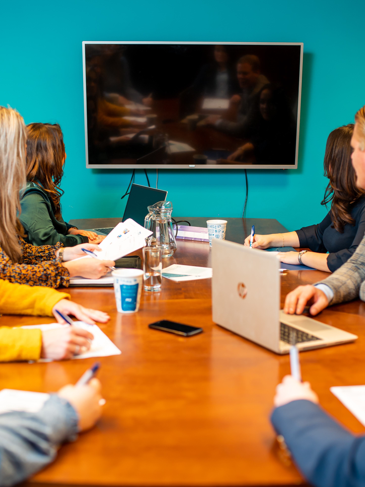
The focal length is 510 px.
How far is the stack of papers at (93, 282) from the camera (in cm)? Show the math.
Endpoints: (69, 280), (113, 278)
Actual size ~ 15.0 cm
Size in the image = sqrt((113 - 69)**2 + (280 - 278)**2) = 44 px
Distance from the camera = focal length * actual size / size in the image = 510 * 15.0 / 44 = 173.9 cm
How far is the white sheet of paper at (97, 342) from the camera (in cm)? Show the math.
Endpoints: (38, 360), (121, 352)
Actual size ~ 19.6 cm
Size in the image = sqrt((121 - 38)**2 + (360 - 352)**2) = 83 px
Distance from the camera = focal length * actual size / size in the image = 510 * 19.6 / 83 = 120.4 cm
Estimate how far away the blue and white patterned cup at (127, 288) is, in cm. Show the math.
Endpoints: (127, 268), (127, 313)
Actual size ~ 12.4 cm
Size in the image = 313 - 268 = 45 px
Distance from the camera = focal length * actual size / size in the image = 510 * 12.4 / 45 = 140.5 cm
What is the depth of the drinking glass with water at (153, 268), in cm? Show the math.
Endpoints: (152, 246), (153, 291)
Actual size ~ 14.8 cm
Size in the image = sqrt((153 - 152)**2 + (291 - 246)**2) = 45 px
Distance from the camera = focal length * actual size / size in the image = 510 * 14.8 / 45 = 167.7 cm
